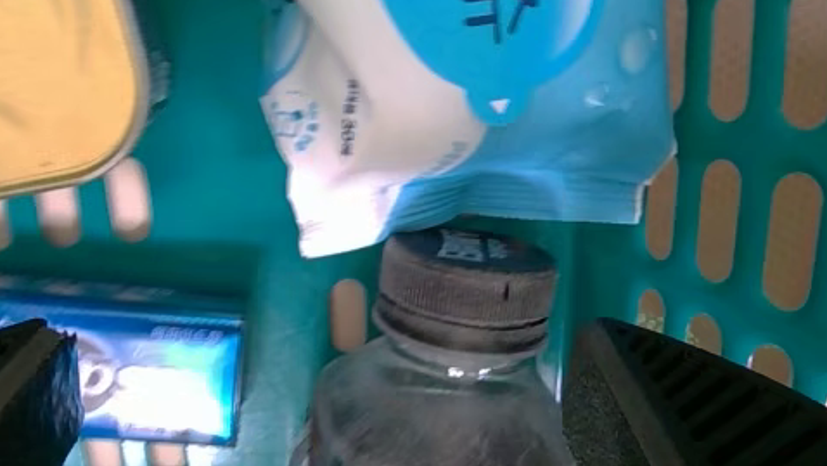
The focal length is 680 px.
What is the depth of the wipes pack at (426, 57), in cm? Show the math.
Real span ≈ 7.9 cm
Opposite edges: (266, 68), (663, 41)
Apparent span = √((663 - 266)² + (68 - 41)²) = 398 px
Depth = focal length · real span / apparent span = 680 · 7.9 / 398 = 13.5 cm
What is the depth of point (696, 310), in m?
0.15
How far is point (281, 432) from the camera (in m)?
0.20
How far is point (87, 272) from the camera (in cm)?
17.9
